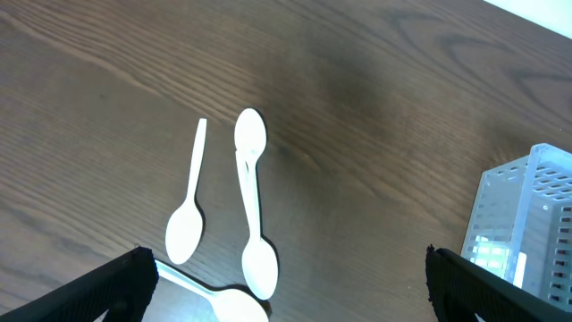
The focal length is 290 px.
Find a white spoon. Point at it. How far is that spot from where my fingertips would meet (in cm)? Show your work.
Where the fingertips would meet: pixel (285, 264), depth ≈ 9.5 cm
White spoon: pixel (259, 255), depth ≈ 32.4 cm
Forward = object depth - fingertip depth = 32.4 - 9.5 = 22.9 cm
Right of the fingertips ≈ -3.1 cm
Down from the fingertips ≈ 7.1 cm
Total distance = sqrt(forward^2 + right^2 + down^2) = sqrt(22.9^2 + (-3.1)^2 + 7.1^2) = 24.2 cm
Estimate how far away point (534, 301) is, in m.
0.060
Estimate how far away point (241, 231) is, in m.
0.333
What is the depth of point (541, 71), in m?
0.417
